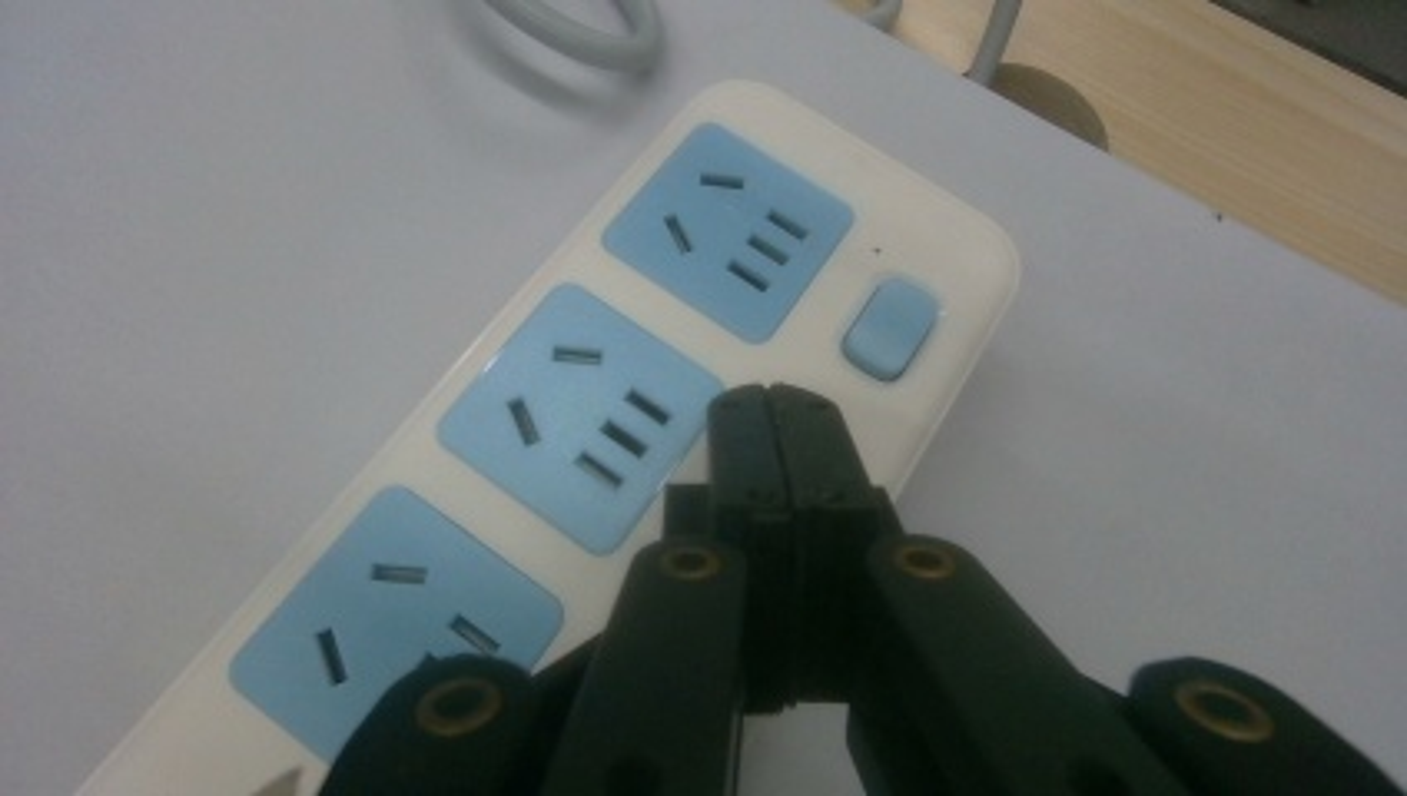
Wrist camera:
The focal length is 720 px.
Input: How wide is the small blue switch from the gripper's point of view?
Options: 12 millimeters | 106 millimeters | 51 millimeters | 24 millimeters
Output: 12 millimeters
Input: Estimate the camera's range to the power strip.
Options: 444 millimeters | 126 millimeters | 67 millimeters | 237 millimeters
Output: 126 millimeters
